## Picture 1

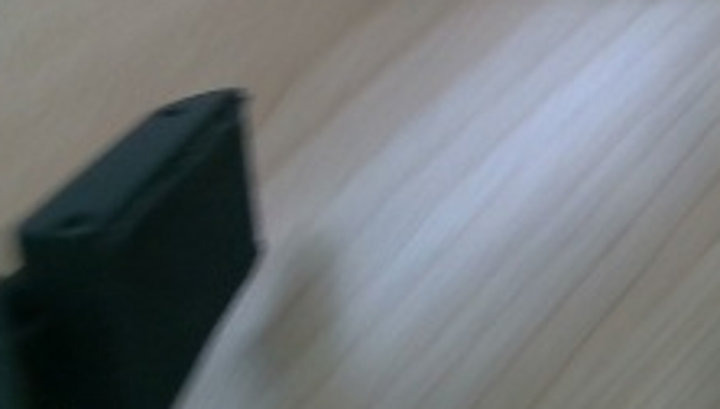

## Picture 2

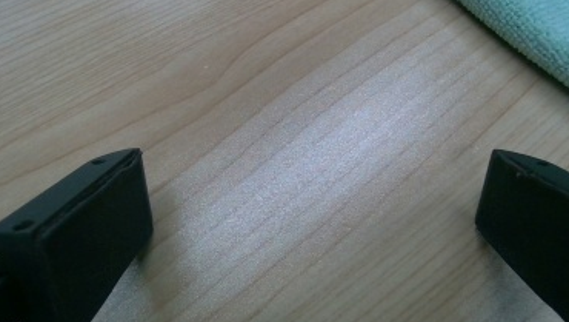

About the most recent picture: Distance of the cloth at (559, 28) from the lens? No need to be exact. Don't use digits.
Twelve centimetres
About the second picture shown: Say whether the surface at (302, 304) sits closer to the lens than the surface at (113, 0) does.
Yes
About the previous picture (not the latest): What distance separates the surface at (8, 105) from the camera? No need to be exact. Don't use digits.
Fifteen centimetres
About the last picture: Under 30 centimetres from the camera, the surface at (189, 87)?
Yes
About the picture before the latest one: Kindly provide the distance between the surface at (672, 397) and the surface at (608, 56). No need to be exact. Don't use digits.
Seven centimetres
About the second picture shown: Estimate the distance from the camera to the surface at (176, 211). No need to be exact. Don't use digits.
Ten centimetres
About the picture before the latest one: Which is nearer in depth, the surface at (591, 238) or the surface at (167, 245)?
The surface at (167, 245)
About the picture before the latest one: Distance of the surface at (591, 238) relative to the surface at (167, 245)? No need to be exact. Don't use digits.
Seven centimetres
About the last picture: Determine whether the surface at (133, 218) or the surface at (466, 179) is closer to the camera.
The surface at (133, 218)
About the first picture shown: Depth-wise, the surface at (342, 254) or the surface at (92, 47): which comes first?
The surface at (342, 254)
